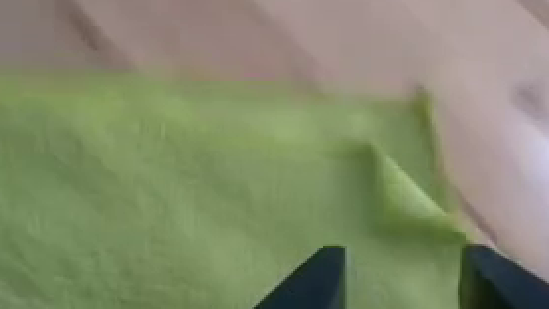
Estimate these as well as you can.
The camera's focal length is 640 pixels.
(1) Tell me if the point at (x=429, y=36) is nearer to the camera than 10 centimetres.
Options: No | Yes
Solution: No
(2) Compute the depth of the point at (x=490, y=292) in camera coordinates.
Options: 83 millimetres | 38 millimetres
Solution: 83 millimetres
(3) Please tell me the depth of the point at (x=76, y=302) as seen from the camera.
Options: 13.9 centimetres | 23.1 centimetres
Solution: 13.9 centimetres
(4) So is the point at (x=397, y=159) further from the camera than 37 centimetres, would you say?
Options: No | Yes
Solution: No
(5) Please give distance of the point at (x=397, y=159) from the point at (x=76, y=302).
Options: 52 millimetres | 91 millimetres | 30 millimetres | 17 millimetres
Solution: 91 millimetres
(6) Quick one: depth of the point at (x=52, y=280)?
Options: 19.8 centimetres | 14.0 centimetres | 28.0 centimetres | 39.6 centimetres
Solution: 14.0 centimetres
